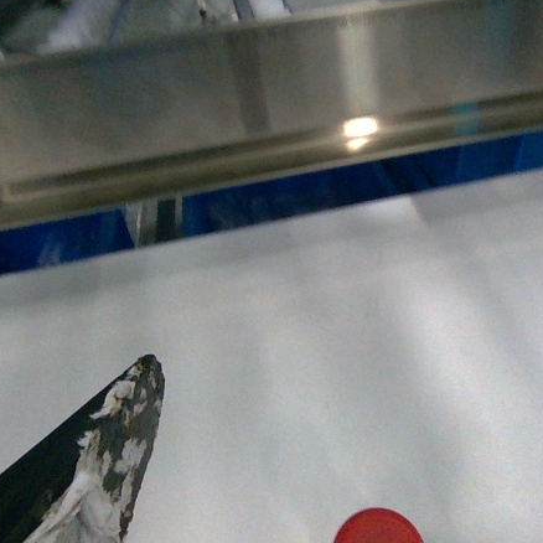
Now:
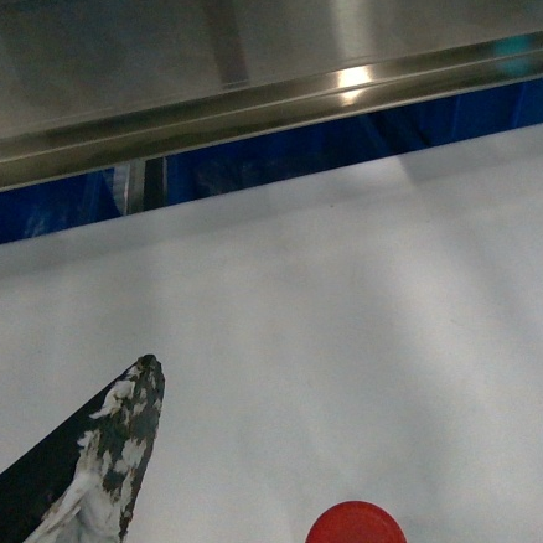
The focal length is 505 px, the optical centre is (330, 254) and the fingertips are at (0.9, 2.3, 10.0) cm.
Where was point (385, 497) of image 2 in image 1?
[401, 511]
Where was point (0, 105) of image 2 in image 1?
[30, 149]
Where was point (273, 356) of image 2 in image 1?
[291, 379]
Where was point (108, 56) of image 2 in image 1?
[134, 108]
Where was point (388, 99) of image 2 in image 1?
[396, 147]
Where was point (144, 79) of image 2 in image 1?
[167, 128]
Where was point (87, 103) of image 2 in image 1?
[110, 148]
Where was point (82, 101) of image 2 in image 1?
[106, 146]
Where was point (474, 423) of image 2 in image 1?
[483, 445]
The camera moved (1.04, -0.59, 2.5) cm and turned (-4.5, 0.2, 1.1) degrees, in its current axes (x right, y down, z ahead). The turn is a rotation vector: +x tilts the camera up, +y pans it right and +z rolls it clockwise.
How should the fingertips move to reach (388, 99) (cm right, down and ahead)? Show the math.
In image 1: (396, 147)
Lens distortion: small
With the camera's turn undone = (396, 147) rotated by (4.5, -0.2, -1.1) degrees = (393, 104)
Shift in x = 393 − 388 = 5 px, too small to triangulate
Depth ≈ 30.9 cm
Right of the camera = (x − centre x) × depth / focal length = (388 − 330) × 30.9 / 505 = 3.5 cm
Down from the camera = (y − centre y) × depth / focal length = (99 − 254) × 30.9 / 505 = -9.5 cm
From the fingertips = (right, down, depth) − fingertips = (3.5, -9.5, 30.9) − (0.9, 2.3, 10.0) = (2.6, -11.8, 20.9) cm
Would closing now pinch that exact spot? no
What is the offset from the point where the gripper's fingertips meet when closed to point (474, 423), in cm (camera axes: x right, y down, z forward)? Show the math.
In image 1: (483, 445)
Lens distortion: small
With the camera's turn undone = (483, 445) rotated by (4.5, -0.2, -1.1) degrees = (480, 398)
Shift in y = 398 − 423 = -25 px
Pixels from centre = 398 − 254 = 144 px
Depth = (focal length × move down − pixels from centre × move ahead) / shift = (505 × (-0.59) − 144 × 2.5) / (-25) = (-297.95 − 360) / (-25) = -657.95 / (-25) = 26.3 cm
Right of the camera = (x − centre x) × depth / focal length = (474 − 330) × 26.3 / 505 = 7.5 cm
Down from the camera = (y − centre y) × depth / focal length = (423 − 254) × 26.3 / 505 = 8.8 cm
From the fingertips = (right, down, depth) − fingertips = (7.5, 8.8, 26.3) − (0.9, 2.3, 10.0) = (6.6, 6.5, 16.3) cm
Would closing now pinch that exact spot? no
